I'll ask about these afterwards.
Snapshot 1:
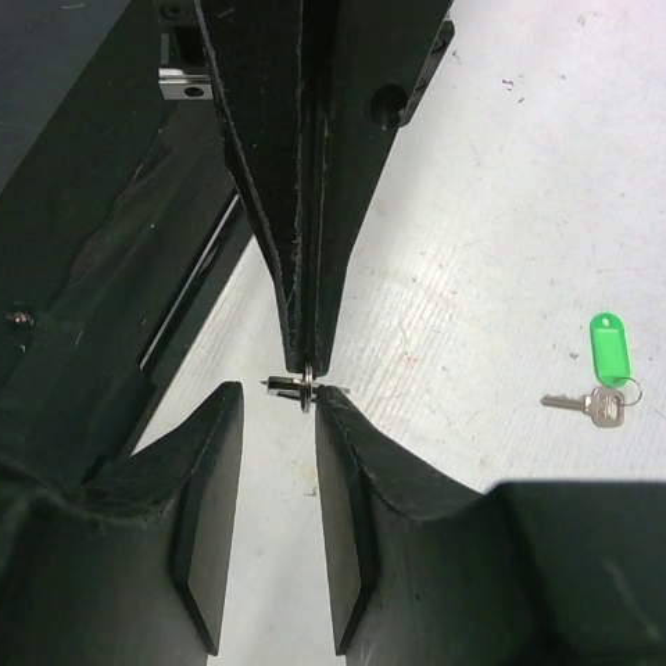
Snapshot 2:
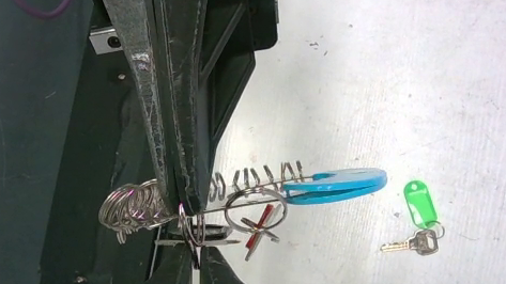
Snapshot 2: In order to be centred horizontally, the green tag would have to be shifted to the left.
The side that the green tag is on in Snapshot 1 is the right.
